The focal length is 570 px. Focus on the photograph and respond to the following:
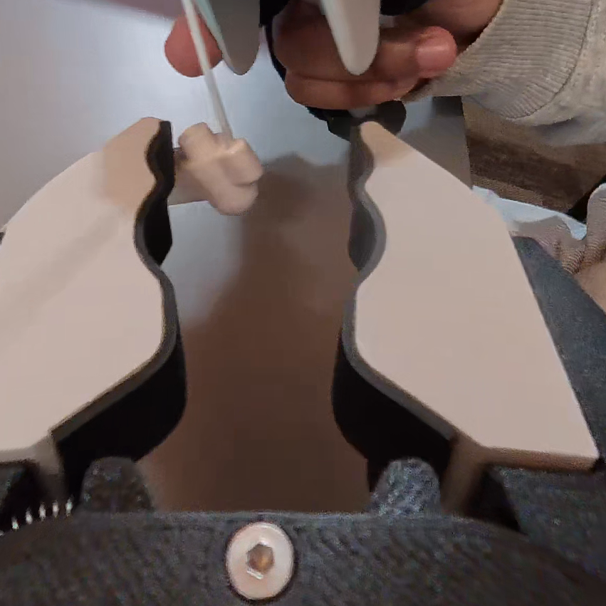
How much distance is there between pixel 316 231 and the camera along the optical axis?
0.227 meters

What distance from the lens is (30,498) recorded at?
0.221ft

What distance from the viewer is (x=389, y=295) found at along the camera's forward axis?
8.4 centimetres

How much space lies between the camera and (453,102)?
0.299m

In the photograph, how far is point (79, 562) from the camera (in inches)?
2.18

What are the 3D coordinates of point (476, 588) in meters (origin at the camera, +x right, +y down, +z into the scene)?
(0.014, 0.022, 0.056)

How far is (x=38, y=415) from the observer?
69 mm

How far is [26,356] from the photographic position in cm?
7.4

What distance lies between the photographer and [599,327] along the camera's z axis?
0.269 feet

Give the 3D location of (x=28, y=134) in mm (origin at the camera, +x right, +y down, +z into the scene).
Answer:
(-108, -67, 209)

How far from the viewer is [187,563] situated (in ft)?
0.183

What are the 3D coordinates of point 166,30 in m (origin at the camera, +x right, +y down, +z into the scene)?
(-0.069, -0.138, 0.260)
